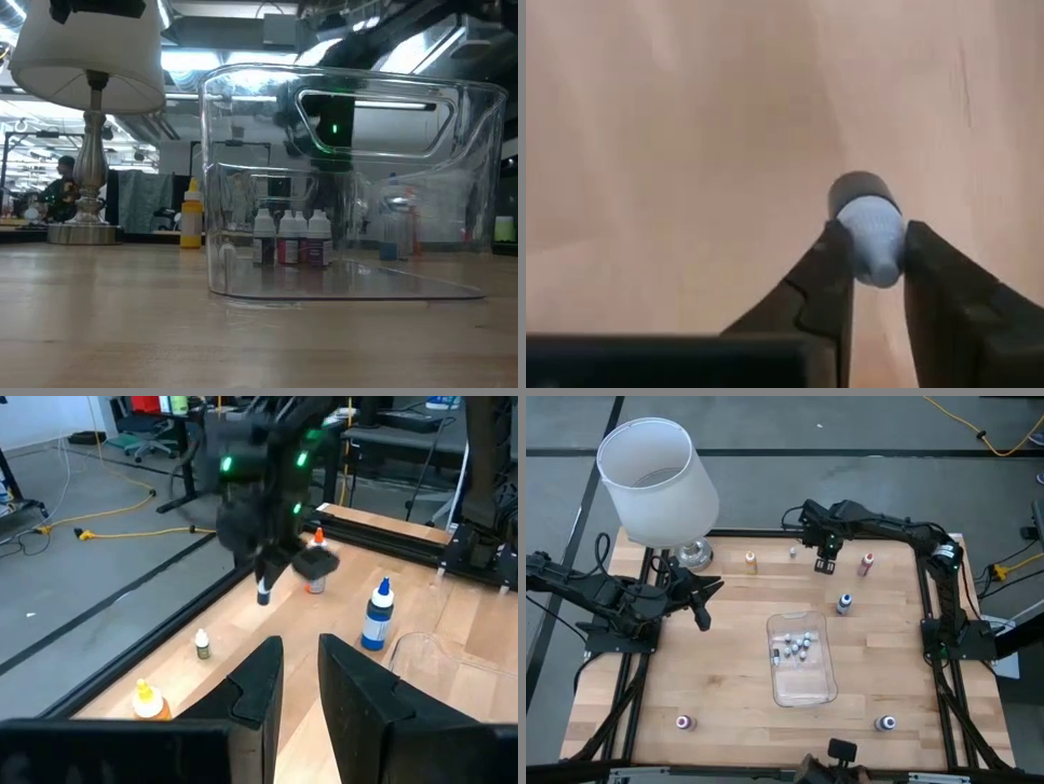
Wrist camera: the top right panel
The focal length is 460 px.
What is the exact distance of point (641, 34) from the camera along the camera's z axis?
162mm

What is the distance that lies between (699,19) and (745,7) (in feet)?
0.05

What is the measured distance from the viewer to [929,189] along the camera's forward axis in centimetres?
18.0

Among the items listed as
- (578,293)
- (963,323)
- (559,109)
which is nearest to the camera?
(963,323)

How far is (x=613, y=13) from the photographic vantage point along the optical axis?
0.524ft

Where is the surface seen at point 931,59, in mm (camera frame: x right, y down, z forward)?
(54, -50, 166)

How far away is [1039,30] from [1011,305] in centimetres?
14.0

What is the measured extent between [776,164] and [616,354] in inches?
5.54

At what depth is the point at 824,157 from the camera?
175mm

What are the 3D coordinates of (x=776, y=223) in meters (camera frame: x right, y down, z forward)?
(-0.003, 0.011, 0.182)

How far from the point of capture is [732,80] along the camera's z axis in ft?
0.55

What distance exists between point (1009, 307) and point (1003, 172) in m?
0.13

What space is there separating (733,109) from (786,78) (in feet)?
0.07

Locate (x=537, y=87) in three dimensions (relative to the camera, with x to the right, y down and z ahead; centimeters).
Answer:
(-8.4, -3.7, 16.6)

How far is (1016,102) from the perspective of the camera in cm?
17.0

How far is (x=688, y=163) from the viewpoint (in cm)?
17.5

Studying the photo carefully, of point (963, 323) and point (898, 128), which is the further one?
point (898, 128)

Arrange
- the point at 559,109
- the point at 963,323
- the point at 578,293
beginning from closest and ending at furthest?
1. the point at 963,323
2. the point at 559,109
3. the point at 578,293

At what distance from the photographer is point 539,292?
0.19 metres

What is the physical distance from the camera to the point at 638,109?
16.9cm

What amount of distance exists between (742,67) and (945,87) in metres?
0.08

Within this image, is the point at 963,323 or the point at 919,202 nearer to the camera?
the point at 963,323
